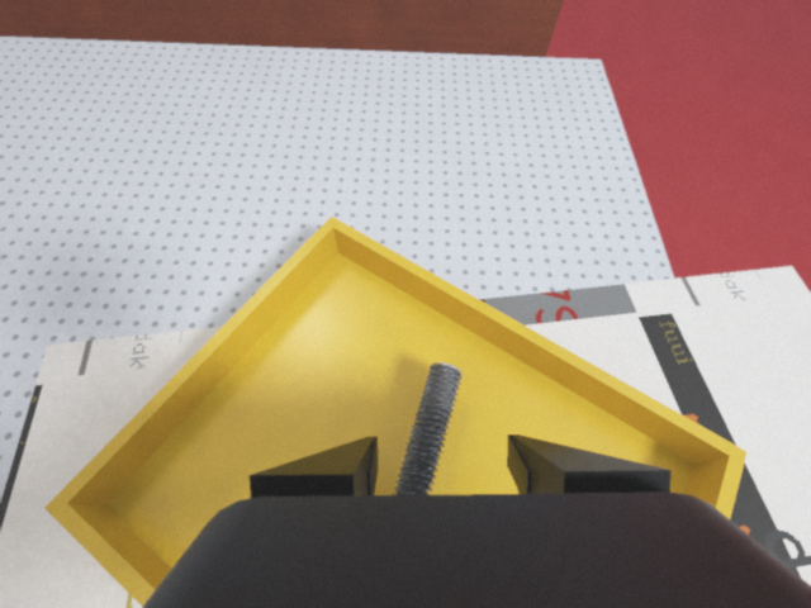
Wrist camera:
[INFO] Vertical fingertip aim correction toward the spot at pixel (378,285) (wrist cam): Up
[INFO] left or right from the jaws to the tray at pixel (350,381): Left
[INFO] measured fingertip distance to the bolt: 2.3 cm
